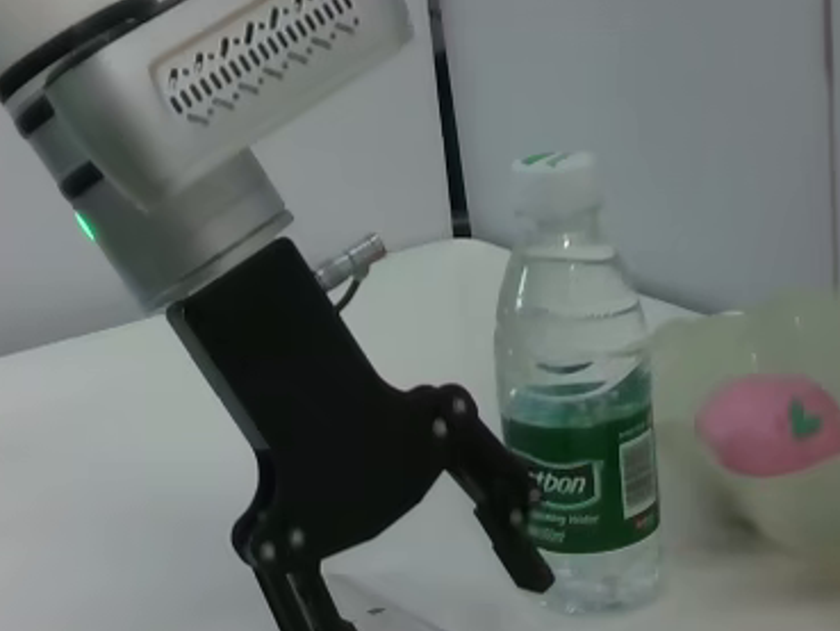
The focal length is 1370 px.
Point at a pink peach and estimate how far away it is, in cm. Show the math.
Location: (766, 427)
Edge pixels: (711, 447), (837, 401)
Span in pixels = sqrt((837 - 711)^2 + (447 - 401)^2) = 134 px
Real span ≈ 5.9 cm
Distance = focal length * real span / span in pixels = 1370 * 5.9 / 134 = 60.3 cm
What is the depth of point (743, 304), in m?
0.840
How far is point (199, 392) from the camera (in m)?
0.845
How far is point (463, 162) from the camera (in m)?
1.105
